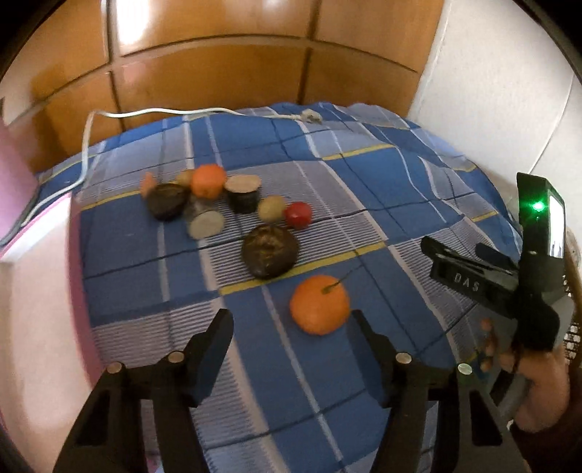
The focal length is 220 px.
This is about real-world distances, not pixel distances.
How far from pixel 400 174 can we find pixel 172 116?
387 mm

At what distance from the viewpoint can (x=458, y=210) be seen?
0.842ft

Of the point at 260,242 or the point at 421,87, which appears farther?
the point at 421,87

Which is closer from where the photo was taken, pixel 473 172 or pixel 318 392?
pixel 318 392

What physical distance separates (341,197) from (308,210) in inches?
2.54

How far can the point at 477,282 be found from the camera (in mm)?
110

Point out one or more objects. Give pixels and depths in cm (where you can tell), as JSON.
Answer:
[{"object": "white cord", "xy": [85, 156]}, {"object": "dark fruit", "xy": [167, 206], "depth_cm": 18.1}, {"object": "pink tray", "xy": [44, 291]}]

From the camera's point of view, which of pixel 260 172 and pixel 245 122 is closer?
pixel 260 172

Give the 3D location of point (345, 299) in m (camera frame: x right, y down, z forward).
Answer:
(0.037, 0.030, 0.140)

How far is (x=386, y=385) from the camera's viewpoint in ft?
0.202

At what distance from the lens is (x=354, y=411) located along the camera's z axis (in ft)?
0.383

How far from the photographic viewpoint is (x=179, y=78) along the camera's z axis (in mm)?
274

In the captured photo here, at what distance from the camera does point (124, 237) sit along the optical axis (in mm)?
174

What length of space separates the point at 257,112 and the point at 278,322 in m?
0.370

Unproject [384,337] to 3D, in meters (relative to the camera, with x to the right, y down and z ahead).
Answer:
(0.040, 0.035, 0.083)

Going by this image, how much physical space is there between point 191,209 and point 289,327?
0.400 feet

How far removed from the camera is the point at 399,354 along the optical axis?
73mm

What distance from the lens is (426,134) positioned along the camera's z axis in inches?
16.64
